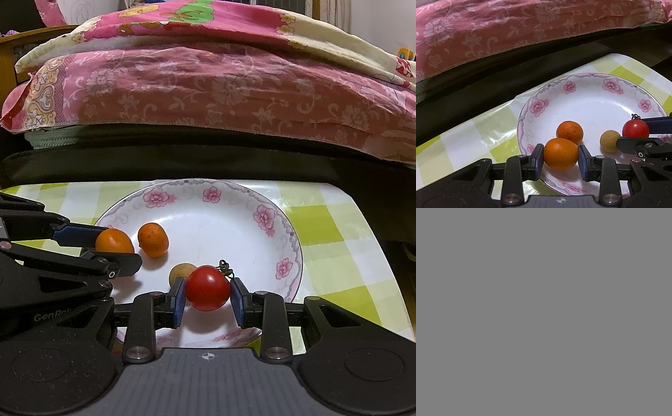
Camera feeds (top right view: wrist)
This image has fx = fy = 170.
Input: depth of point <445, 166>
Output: Approximately 7.0 inches
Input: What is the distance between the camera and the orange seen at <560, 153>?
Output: Approximately 5.2 inches
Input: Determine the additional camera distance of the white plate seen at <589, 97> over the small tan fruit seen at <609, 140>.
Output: Approximately 2.7 inches
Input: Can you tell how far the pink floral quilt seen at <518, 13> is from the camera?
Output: Approximately 8.3 inches
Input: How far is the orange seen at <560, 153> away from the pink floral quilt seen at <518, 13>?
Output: Approximately 7.6 inches
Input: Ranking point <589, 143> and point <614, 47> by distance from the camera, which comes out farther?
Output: Point <614, 47>
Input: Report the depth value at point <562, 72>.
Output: Approximately 11.3 inches
